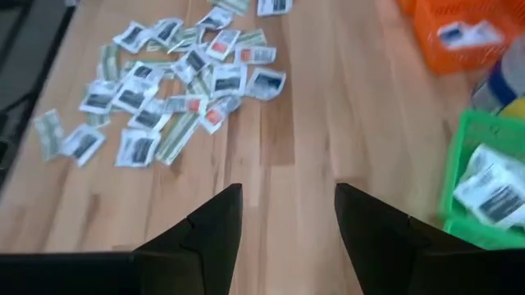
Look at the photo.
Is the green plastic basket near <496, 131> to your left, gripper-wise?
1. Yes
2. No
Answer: 2.
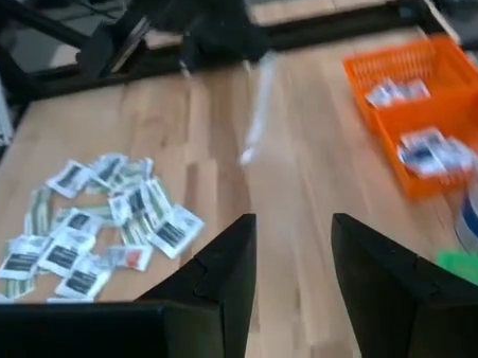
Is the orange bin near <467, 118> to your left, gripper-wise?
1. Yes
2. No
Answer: 2.
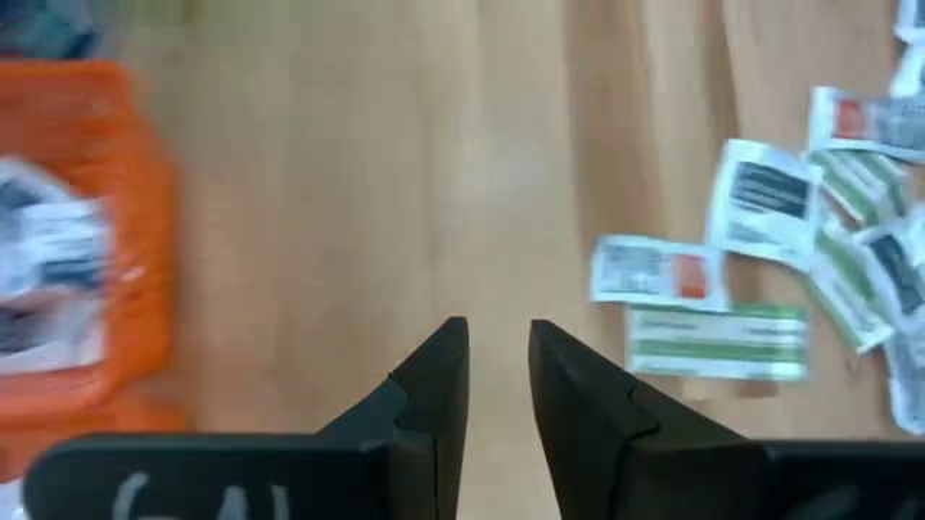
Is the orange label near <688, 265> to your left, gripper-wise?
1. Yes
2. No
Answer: 2.
